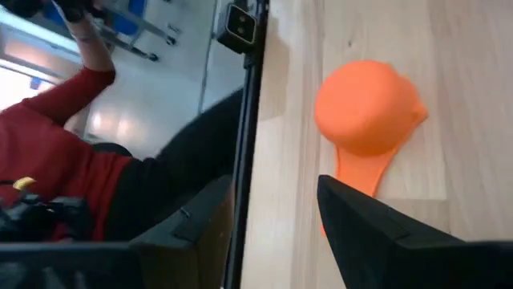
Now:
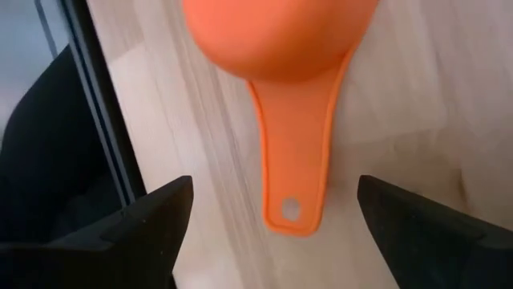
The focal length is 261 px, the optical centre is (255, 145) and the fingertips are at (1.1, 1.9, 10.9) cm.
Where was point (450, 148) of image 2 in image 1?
[445, 214]
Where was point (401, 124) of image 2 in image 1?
[419, 194]
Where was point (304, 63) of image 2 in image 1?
[366, 145]
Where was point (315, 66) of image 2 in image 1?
[373, 149]
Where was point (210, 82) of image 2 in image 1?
[315, 148]
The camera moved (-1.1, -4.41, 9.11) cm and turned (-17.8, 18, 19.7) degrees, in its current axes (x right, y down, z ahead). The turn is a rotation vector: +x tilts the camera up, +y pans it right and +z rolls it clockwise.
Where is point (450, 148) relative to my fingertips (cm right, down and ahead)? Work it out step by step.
Match in image 1: (445, 214)
Lens distortion: small
With the camera's turn undone = (445, 214) rotated by (17.8, -18, -19.7) degrees = (338, 83)
Disparity in x = 338 - 450 = -112 px
Pixels from centre = 338 - 255 = 83 px
Depth = (focal length · move right - pixels from centre · move ahead) / disparity = (261 · (-1.1) - 83 · 9.11) / (-112) = (-287.1 - 756.13) / (-112) = -1043.23 / (-112) = 9.3 cm
Right of the camera = (x - centre x) · depth / focal length = (450 - 255) · 9.3 / 261 = 6.9 cm
Down from the camera = (y - centre y) · depth / focal length = (148 - 145) · 9.3 / 261 = 0.1 cm
Offset = (right, down, depth) - fingertips = (6.9, 0.1, 9.3) - (1.1, 1.9, 10.9) = (5.8, -1.8, -1.6) cm
Would the fingertips close on that exact spot? no
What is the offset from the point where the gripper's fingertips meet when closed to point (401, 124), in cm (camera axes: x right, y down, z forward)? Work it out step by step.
Match in image 1: (419, 194)
Lens distortion: small
With the camera's turn undone = (419, 194) rotated by (17.8, -18, -19.7) degrees = (316, 73)
Disparity in x = 316 - 401 = -85 px
Pixels from centre = 316 - 255 = 61 px
Depth = (focal length · move right - pixels from centre · move ahead) / disparity = (261 · (-1.1) - 61 · 9.11) / (-85) = (-287.1 - 555.71) / (-85) = -842.81 / (-85) = 9.9 cm
Right of the camera = (x - centre x) · depth / focal length = (401 - 255) · 9.9 / 261 = 5.5 cm
Down from the camera = (y - centre y) · depth / focal length = (124 - 145) · 9.9 / 261 = -0.8 cm
Offset = (right, down, depth) - fingertips = (5.5, -0.8, 9.9) - (1.1, 1.9, 10.9) = (4.4, -2.7, -1.0) cm
Would the fingertips close on that exact spot? no
